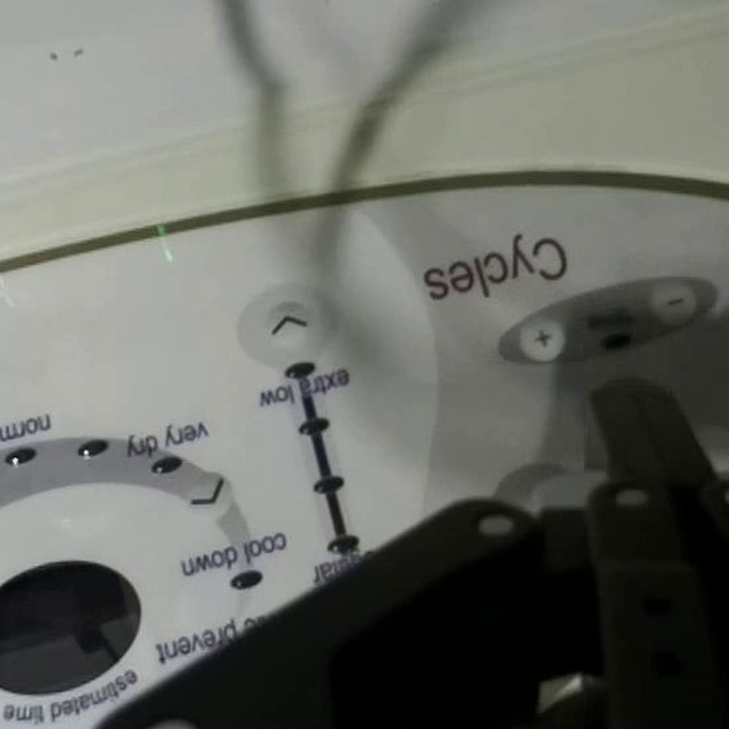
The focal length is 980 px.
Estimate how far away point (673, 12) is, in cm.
22.9
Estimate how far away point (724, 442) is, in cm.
21.0
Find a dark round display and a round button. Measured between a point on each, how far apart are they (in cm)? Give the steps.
Dark round display: at (57, 620), depth ≈ 19.7 cm
Round button: at (542, 341), depth ≈ 21.4 cm
Gap in the image plane ≈ 11.4 cm
Depth gap = 21.4 - 19.7 = 1.7 cm
Total distance = √(gap in the image plane² + depth gap²) = √(11.4² + 1.7²) = 11.5 cm
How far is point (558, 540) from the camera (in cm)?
12.6
